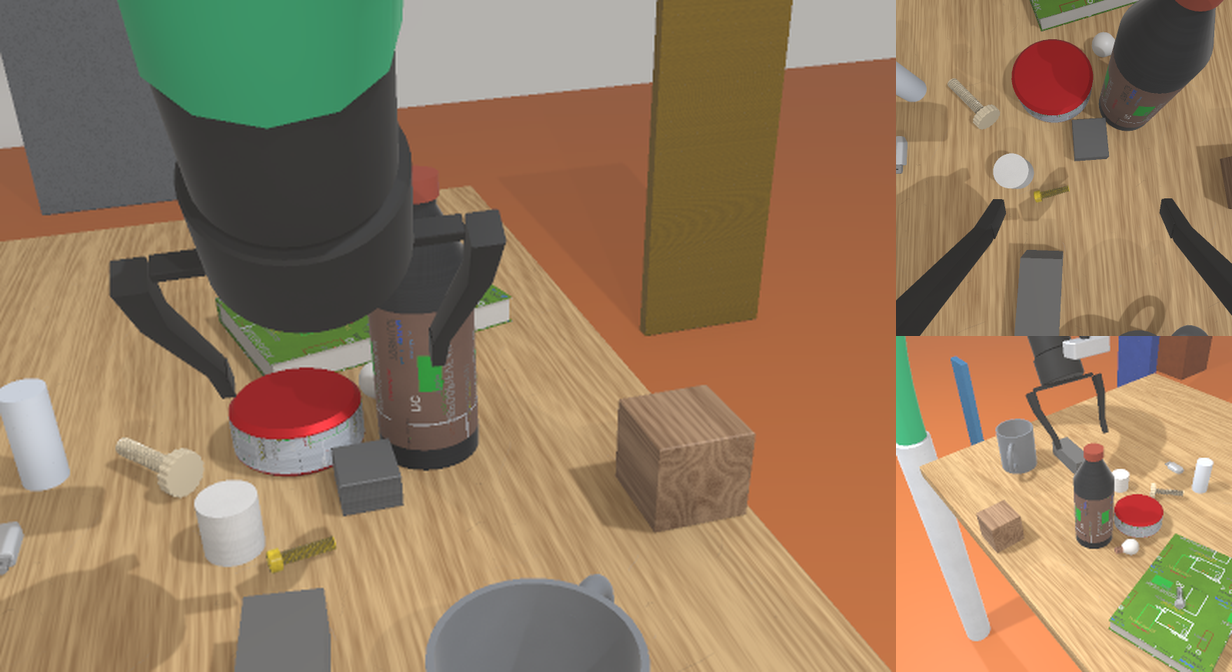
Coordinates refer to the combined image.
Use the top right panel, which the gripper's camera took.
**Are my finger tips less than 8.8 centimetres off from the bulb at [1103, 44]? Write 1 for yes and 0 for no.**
0

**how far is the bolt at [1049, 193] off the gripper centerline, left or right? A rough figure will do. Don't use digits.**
left three centimetres

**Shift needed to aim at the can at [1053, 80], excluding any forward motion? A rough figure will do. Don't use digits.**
left three centimetres / up five centimetres

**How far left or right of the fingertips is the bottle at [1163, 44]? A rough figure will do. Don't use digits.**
right five centimetres

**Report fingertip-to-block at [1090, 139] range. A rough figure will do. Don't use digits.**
twelve centimetres

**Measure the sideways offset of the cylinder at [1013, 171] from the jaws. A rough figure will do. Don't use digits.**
left seven centimetres

